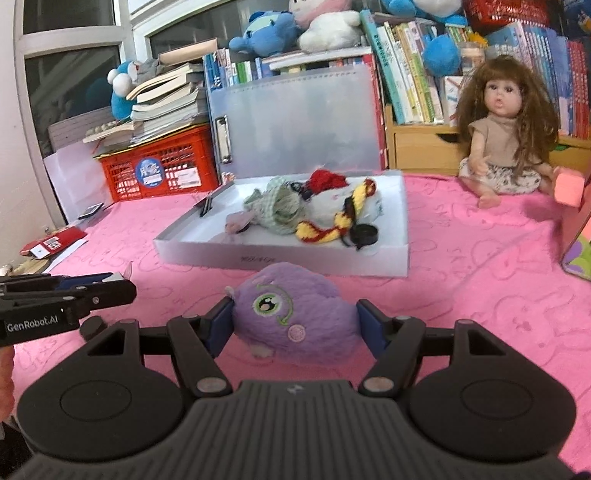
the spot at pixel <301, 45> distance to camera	0.484 meters.
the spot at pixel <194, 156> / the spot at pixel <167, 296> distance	0.384 meters.
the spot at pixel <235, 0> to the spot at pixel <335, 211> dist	0.727 meters.
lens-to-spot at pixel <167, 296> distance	0.278 meters.
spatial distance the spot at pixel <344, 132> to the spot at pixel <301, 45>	0.215 meters.
